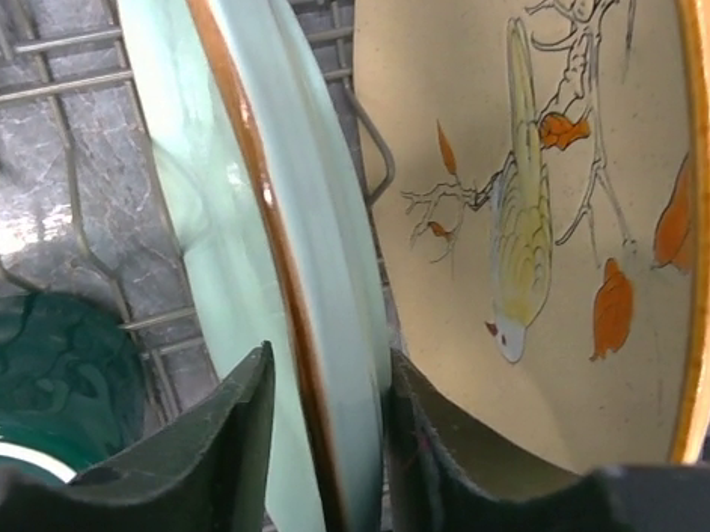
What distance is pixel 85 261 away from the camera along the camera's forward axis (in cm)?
24.4

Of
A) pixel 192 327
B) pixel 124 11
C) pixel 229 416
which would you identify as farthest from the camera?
pixel 192 327

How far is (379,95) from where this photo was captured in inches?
9.48

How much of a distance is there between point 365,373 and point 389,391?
0.025m

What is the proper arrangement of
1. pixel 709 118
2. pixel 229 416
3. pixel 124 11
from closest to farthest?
pixel 709 118
pixel 229 416
pixel 124 11

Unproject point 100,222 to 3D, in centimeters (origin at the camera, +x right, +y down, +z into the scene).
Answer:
(-10.6, -1.8, 24.2)

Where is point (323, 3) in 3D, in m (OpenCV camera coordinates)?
(-0.013, -0.108, 0.244)

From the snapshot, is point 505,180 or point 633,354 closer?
point 633,354

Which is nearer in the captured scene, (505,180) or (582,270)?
(582,270)

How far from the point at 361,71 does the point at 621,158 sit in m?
0.148

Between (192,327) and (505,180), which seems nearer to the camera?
(505,180)

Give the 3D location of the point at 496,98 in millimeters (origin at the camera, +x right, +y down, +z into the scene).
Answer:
(40, -47, 168)

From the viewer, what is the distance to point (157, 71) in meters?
0.213

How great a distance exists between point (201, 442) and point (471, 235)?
0.468 ft

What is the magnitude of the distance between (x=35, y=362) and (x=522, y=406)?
15.8 cm

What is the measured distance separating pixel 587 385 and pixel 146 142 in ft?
0.613

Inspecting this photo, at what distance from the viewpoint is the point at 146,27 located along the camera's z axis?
0.675 feet

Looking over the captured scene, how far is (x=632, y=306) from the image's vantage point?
12.4cm

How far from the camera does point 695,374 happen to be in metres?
0.086

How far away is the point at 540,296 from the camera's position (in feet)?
0.551

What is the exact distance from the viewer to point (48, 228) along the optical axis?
0.236m

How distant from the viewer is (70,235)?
239mm

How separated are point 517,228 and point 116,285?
0.549 feet
